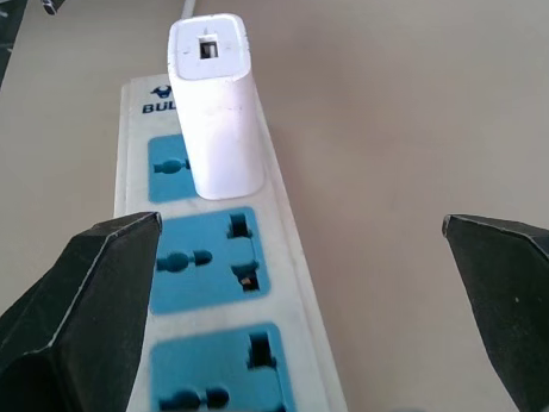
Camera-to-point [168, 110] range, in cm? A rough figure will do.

20 centimeters

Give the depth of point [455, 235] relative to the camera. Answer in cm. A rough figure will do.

10 centimeters

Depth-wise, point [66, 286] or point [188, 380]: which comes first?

point [66, 286]

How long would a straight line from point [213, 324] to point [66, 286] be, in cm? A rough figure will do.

8 centimeters

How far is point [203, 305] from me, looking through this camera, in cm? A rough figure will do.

14 centimeters

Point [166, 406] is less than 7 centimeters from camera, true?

no

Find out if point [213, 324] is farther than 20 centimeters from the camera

no

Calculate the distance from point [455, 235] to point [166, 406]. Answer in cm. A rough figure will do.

8 centimeters

